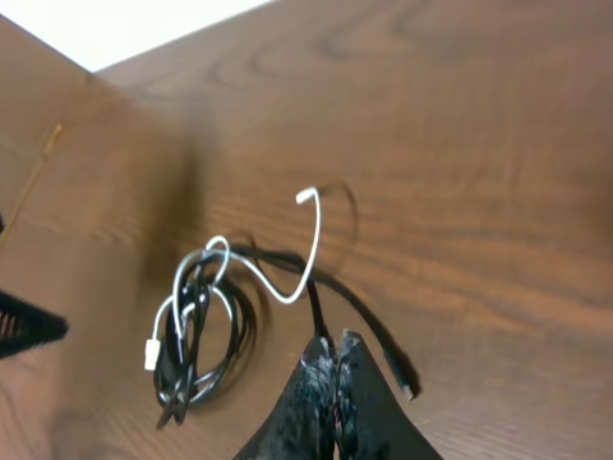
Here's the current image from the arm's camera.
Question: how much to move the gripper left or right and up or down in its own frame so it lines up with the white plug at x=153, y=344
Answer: Left: 16.3cm, then down: 19.0cm.

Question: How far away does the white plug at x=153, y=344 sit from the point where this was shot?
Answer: 39.0cm.

